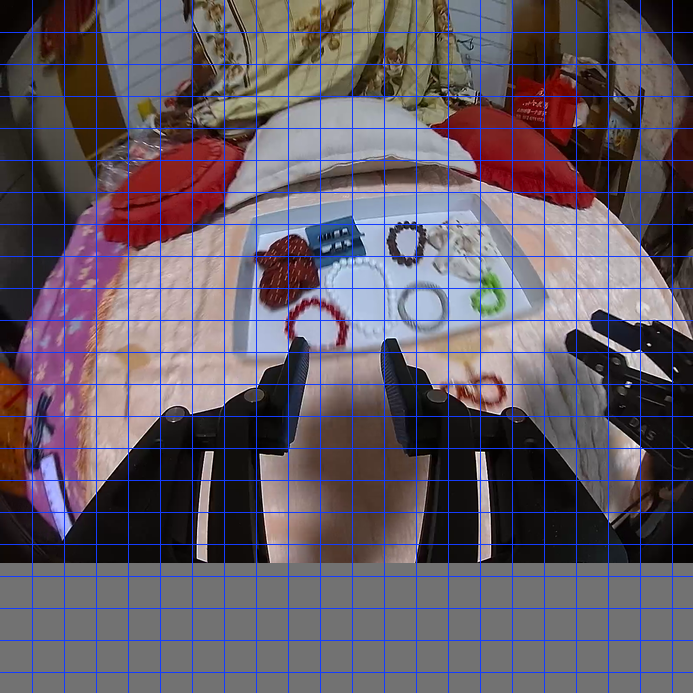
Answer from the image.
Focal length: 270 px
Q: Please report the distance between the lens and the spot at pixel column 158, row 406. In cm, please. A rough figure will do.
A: Roughly 21 cm.
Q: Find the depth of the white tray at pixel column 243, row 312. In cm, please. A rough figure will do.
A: That's 27 cm.
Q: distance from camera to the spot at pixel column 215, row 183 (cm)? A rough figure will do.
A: Around 40 cm.
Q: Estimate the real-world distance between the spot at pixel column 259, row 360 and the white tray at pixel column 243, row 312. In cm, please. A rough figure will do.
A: About 6 cm apart.
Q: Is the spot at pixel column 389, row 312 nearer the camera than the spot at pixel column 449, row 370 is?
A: No.
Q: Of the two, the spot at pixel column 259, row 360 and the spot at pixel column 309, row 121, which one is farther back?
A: The farther one is the spot at pixel column 309, row 121.
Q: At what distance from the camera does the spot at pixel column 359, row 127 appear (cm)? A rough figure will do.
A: The camera is 38 cm from the spot at pixel column 359, row 127.
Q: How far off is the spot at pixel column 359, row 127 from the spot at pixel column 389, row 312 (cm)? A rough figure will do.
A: It comes to 30 cm.
